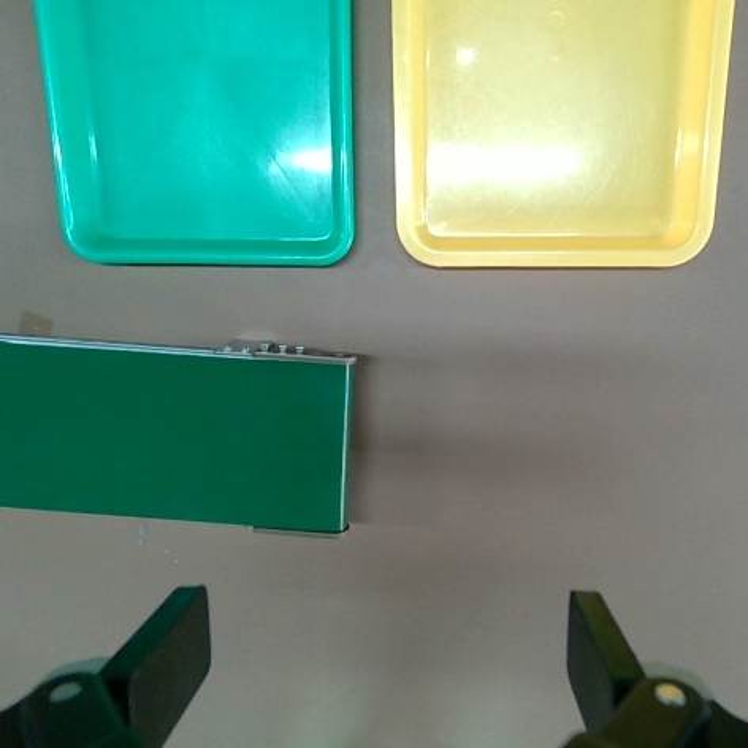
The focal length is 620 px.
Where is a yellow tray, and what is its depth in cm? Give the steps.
Pixel: (560, 122)
Opposite edges: (396, 133), (720, 133)
Size in pixels = 720 − 396 = 324 px
Real size ≈ 26.5 cm
Depth = focal length × real size / size in pixels = 620 × 26.5 / 324 = 50.7 cm
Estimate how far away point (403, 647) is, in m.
0.63
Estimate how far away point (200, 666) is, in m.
0.15
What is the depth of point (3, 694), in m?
0.65
